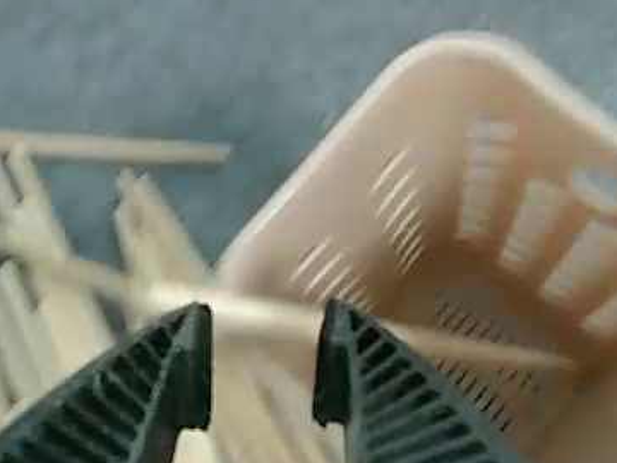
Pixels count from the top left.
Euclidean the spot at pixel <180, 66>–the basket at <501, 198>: 0.17m
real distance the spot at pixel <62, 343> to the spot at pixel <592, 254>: 0.18m
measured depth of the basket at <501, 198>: 0.25m
